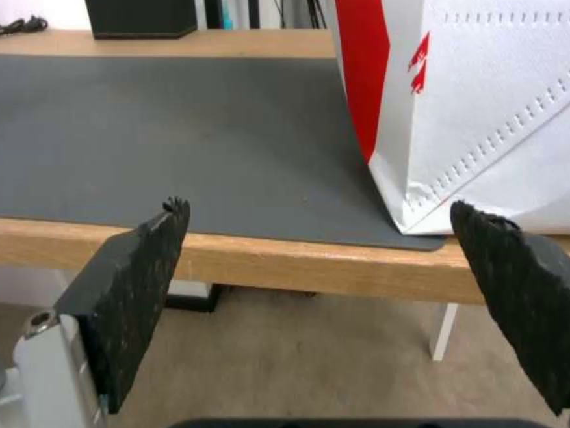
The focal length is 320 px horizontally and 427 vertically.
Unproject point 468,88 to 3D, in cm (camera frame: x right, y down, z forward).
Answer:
(10.6, -5.4, 17.9)

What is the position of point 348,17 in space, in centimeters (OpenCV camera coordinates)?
(4.2, -9.7, 20.8)

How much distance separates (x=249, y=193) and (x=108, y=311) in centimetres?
19.5

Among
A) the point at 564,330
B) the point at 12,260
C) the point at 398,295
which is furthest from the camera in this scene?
the point at 12,260

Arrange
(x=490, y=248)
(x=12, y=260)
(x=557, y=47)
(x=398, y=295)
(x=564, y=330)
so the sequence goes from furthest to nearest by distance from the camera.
(x=12, y=260)
(x=398, y=295)
(x=557, y=47)
(x=490, y=248)
(x=564, y=330)

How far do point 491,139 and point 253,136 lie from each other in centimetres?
22.8

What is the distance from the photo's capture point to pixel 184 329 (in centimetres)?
119.6

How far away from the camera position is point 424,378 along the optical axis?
3.372ft

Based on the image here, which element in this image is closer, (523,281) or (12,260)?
(523,281)

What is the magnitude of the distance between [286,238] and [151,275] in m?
0.14

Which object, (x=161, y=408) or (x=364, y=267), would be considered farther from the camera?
(x=161, y=408)

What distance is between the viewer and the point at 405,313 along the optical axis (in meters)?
1.21

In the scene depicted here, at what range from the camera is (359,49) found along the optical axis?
207mm

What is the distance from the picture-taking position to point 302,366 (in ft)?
3.52

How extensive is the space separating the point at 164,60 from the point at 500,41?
0.54 meters

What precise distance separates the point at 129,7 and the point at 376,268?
0.73 metres

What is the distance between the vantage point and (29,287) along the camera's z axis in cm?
132.9

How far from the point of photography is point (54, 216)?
26.6cm

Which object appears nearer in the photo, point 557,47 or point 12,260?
point 557,47

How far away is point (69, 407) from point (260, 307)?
1.21 m

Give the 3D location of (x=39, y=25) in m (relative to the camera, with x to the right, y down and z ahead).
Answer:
(-0.640, -0.371, 0.845)

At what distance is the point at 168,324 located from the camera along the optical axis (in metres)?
1.21

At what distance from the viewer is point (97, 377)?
0.08m
